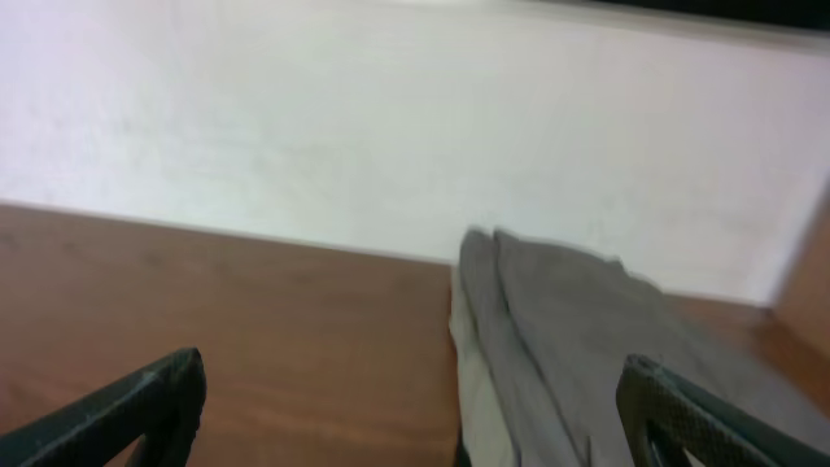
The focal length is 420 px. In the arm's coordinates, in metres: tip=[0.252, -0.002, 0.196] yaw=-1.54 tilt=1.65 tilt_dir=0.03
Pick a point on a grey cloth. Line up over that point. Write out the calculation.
Grey cloth: at (568, 315)
Spot straight below the gripper: below the picture
Offset right in the picture ≈ 0.171 m
Offset up in the picture ≈ 0.298 m
Picture right, in the arm's axes = (cos(yaw), sin(yaw)) = (cos(-1.54), sin(-1.54)) = (0.031, -1.000)
Picture up, in the arm's axes = (-sin(yaw), cos(yaw)) = (1.000, 0.031)
Move = offset right × picture right + offset up × picture up = 0.171 × (0.031, -1.000) + 0.298 × (1.000, 0.031) = (0.303, -0.162) m
Goal = tip + move = (0.252, -0.002) + (0.303, -0.162) = (0.555, -0.164) m
Distance to move = √(0.303² + (-0.162)²) = 0.344 m
Lined up before the move (within 0.02 m)? 0.344 ≥ 0.02, so no
